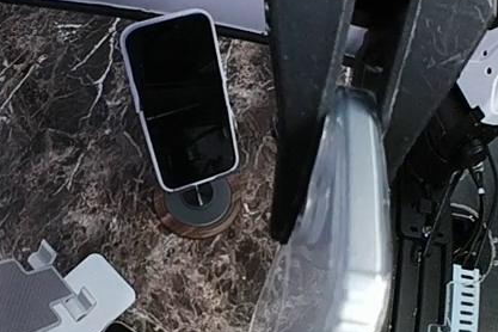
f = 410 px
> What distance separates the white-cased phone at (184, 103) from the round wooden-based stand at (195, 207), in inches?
Approximately 5.2in.
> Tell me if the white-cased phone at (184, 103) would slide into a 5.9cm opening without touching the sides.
No.
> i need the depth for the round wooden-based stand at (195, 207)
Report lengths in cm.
Approximately 42.3cm.
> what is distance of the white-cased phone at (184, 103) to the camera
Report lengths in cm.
Approximately 33.4cm.
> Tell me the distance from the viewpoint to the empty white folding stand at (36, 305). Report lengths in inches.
Approximately 10.2in.
